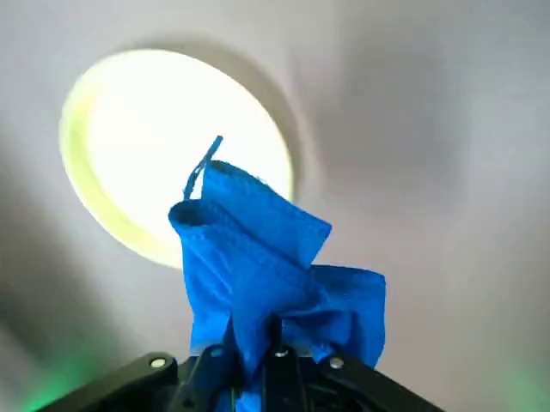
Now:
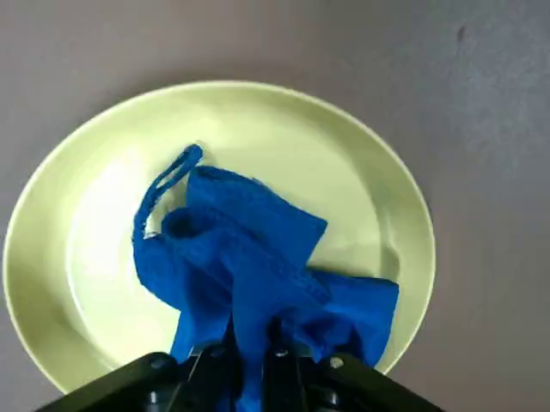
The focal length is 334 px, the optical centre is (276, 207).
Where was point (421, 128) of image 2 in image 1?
[334, 132]
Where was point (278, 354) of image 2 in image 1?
on the gripper
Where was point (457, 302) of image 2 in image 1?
[348, 246]
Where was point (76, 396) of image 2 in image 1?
on the gripper
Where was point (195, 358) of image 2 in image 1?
on the gripper
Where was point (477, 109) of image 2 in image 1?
[371, 129]
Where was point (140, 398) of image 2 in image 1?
on the gripper
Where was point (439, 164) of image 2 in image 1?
[344, 156]
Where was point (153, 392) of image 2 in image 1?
on the gripper
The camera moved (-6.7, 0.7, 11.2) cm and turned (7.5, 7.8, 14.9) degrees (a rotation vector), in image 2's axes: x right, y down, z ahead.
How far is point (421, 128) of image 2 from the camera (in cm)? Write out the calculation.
Same point in image 1: (334, 132)
Lens distortion: small
Without the rotation = (334, 132) rotated by (-7.5, -7.8, -14.9) degrees = (273, 171)
Shift in x = 273 - 421 = -148 px
Pixels from centre = 273 - 276 = -3 px
Depth = (focal length · move right - pixels from centre · move ahead) / shift = (334 · (-6.7) - (-3) · 11.2) / (-148) = (-2237.8 - (-33.6)) / (-148) = -2204.2 / (-148) = 14.9 cm
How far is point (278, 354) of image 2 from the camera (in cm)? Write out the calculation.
Same point in image 1: it moves with the camera, so can't triangulate
Estimated depth ≈ 10.6 cm
